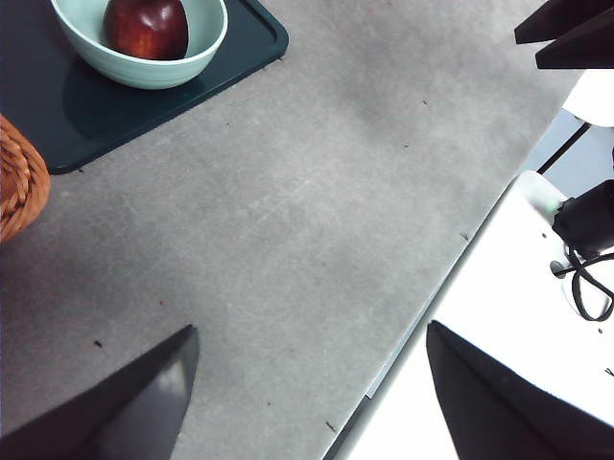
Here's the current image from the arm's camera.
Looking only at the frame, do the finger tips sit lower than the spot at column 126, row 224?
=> yes
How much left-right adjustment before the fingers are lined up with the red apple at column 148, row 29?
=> left 11.9cm
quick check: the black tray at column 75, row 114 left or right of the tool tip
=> left
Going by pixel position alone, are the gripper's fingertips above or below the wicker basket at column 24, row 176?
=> below
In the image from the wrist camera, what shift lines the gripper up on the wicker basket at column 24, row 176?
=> left 15.3cm / up 1.7cm
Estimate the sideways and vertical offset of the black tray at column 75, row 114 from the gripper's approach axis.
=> left 17.4cm / up 3.9cm
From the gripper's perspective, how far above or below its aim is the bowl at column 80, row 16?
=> up 10.7cm
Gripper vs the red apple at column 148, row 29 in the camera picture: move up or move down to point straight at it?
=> up
